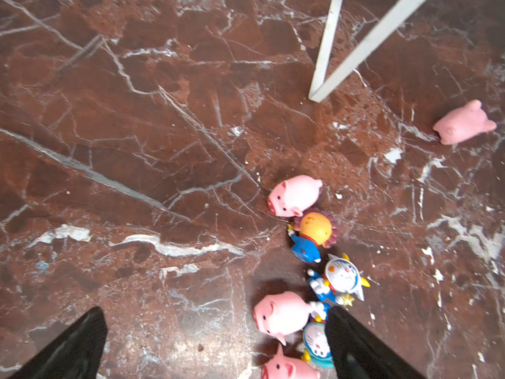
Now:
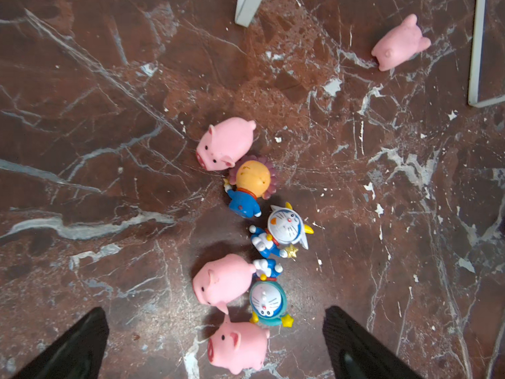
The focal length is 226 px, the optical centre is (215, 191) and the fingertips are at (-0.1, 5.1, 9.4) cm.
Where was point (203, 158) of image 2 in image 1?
[274, 205]
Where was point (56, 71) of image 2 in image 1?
[172, 128]
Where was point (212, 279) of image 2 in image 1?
[274, 310]
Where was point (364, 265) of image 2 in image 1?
[420, 329]
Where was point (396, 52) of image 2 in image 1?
[459, 130]
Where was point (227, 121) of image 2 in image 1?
[298, 178]
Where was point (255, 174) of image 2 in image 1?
[319, 225]
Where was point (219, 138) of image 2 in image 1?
[291, 192]
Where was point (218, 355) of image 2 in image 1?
out of view
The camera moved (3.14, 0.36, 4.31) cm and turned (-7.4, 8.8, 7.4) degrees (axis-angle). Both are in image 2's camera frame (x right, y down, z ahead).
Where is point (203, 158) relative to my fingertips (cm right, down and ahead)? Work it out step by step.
In image 1: (274, 205)
Lens distortion: small
Corrected for the turn = (274, 205) rotated by (7.4, -8.8, -7.4) degrees = (238, 170)
Parallax in x = 238 - 203 = 35 px
Pixels from centre = 238 - 215 = 23 px
Depth = (focal length * move right - pixels from centre * move ahead) / parallax = (226 * 3.14 - 23 * 4.31) / 35 = (709.64 - 99.13) / 35 = 610.51 / 35 = 17.4 cm
Right of the camera: about -0.9 cm
Down from the camera: about -2.4 cm
Offset = (right, down, depth) - fingertips = (-0.9, -2.4, 17.4) - (-0.1, 5.1, 9.4) = (-0.8, -7.5, 8.0) cm
Would the fingertips close on that exact spot? no
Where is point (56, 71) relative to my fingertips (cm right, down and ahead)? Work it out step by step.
In image 1: (172, 128)
Lens distortion: small
Corrected for the turn = (172, 128) rotated by (7.4, -8.8, -7.4) degrees = (121, 101)
Parallax in x = 121 - 56 = 65 px
Pixels from centre = 121 - 215 = -94 px
Depth = (focal length * move right - pixels from centre * move ahead) / parallax = (226 * 3.14 - (-94) * 4.31) / 65 = (709.64 - (-405.14)) / 65 = 1114.78 / 65 = 17.2 cm
Right of the camera: about -12.2 cm
Down from the camera: about -8.6 cm
Offset = (right, down, depth) - fingertips = (-12.2, -8.6, 17.2) - (-0.1, 5.1, 9.4) = (-12.1, -13.7, 7.8) cm
Would the fingertips close on that exact spot? no
